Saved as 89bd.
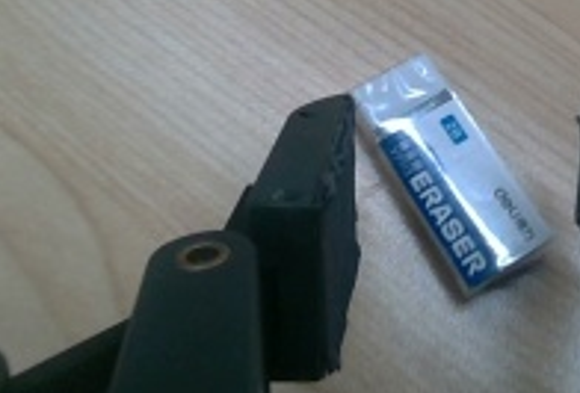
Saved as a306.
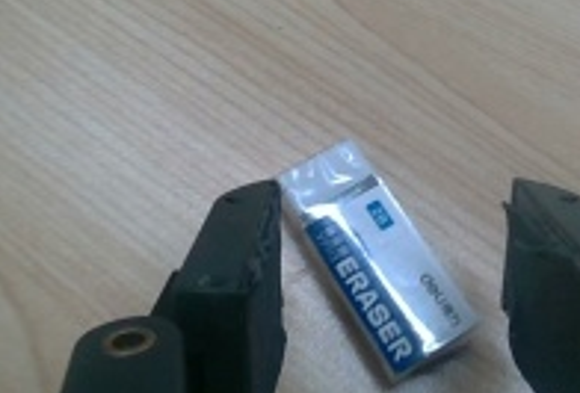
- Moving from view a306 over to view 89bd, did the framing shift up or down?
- Down
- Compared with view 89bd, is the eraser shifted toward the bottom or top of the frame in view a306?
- Bottom
